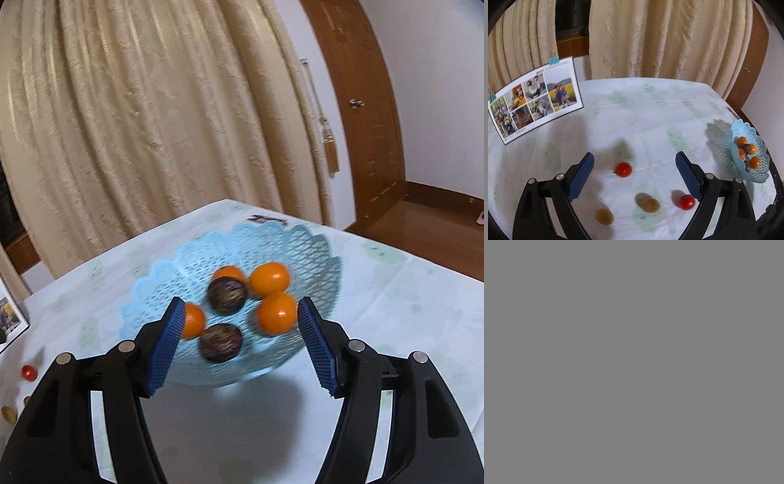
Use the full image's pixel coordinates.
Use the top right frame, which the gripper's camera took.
**How wide is the red tomato at pixel (623,169) where the fingers would close on it, in centimeters?**
2.7

**How far back from the lens is the red tomato at pixel (623,169), in centimeters?**
16.7

